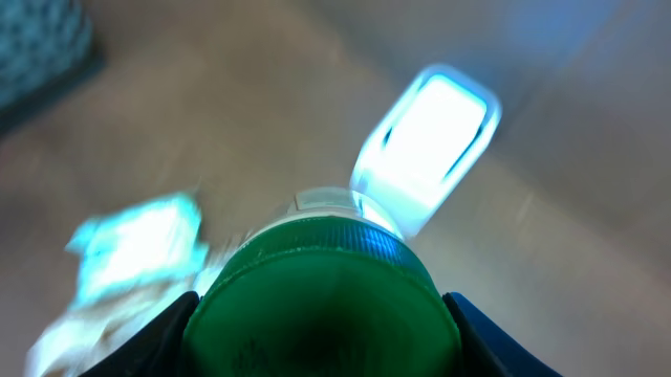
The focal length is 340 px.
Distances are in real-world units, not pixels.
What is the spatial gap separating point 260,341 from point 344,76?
423mm

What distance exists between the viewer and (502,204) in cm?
37.7

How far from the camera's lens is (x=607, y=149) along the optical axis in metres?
0.308

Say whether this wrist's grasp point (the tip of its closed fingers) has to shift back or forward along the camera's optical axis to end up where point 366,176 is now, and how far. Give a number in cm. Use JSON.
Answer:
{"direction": "forward", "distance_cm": 25.7}

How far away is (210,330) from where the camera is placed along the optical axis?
70mm

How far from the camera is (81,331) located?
308 mm

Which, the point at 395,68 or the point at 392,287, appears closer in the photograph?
the point at 392,287

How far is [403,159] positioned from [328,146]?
0.369 feet

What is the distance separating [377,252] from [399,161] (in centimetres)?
26.3

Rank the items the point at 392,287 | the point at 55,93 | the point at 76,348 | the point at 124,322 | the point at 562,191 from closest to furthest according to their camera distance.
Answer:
the point at 392,287 → the point at 76,348 → the point at 124,322 → the point at 562,191 → the point at 55,93

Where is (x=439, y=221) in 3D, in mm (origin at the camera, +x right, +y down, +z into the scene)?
(116, 37, 369)

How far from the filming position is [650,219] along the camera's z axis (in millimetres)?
322

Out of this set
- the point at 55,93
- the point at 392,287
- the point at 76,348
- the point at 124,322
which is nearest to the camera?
the point at 392,287

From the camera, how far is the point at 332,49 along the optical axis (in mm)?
474

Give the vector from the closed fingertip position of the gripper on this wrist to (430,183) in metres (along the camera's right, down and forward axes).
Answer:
(0.091, -0.038, 0.221)

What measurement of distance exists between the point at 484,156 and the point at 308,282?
385 mm

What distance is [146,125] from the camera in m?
0.423

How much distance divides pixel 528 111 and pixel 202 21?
1.486 feet

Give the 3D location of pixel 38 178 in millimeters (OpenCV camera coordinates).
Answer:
(-344, -10, 393)

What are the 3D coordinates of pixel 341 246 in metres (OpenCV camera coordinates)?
(0.002, 0.012, 0.069)

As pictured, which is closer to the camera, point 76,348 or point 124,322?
point 76,348

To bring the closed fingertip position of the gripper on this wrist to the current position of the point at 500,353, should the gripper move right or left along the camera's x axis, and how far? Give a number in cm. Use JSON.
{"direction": "right", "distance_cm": 3.2}

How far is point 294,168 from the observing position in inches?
15.61

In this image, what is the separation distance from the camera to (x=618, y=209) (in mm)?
341

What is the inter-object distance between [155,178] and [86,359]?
0.189 meters

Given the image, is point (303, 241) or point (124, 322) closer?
point (303, 241)

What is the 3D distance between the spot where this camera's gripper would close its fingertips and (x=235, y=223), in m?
0.294
